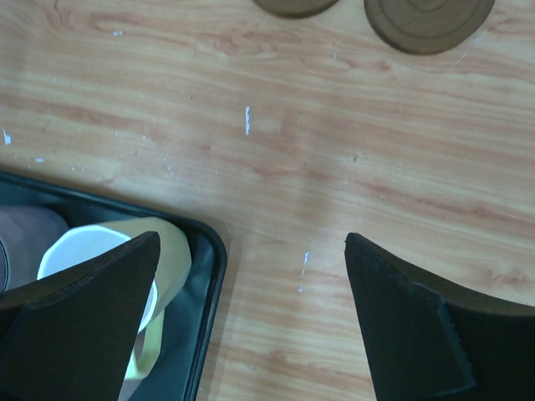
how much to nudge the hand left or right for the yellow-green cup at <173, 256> Left: 6.6 cm.
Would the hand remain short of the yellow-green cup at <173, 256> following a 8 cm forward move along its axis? No.
